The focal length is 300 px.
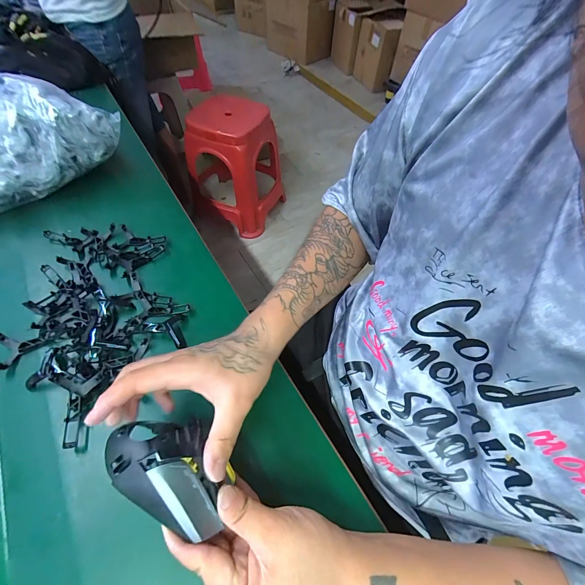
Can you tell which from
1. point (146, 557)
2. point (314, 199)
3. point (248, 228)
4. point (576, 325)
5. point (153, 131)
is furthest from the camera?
point (314, 199)

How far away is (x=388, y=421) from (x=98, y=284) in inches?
16.51

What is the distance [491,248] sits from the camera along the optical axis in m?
0.213

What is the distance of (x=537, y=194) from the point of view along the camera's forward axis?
0.609ft

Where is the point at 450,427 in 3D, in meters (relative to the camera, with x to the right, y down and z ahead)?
(0.146, 0.125, 0.282)

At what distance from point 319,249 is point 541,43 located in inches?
9.82

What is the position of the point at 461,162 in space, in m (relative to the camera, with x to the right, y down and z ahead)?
(0.122, -0.094, 0.220)

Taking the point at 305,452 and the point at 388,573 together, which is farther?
the point at 305,452

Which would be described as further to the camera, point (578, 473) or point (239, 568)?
point (239, 568)

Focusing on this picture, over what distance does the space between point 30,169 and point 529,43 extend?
61.9cm

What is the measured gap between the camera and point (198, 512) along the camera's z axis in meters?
0.237

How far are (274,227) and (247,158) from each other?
369 mm

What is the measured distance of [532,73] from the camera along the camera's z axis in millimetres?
182

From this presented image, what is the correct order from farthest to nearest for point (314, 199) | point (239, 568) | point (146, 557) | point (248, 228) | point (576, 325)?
point (314, 199)
point (248, 228)
point (146, 557)
point (239, 568)
point (576, 325)

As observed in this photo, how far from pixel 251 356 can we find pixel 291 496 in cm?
15.4

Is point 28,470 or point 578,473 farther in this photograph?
point 28,470

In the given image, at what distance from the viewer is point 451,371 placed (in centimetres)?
27.3

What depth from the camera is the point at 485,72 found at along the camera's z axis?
19.7 cm

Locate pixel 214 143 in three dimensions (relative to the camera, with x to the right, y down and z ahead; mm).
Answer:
(-291, -558, 1139)

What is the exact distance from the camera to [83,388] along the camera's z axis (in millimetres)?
333

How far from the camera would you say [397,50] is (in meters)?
1.902

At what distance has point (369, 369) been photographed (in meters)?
0.349

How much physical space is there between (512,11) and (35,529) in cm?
55.0
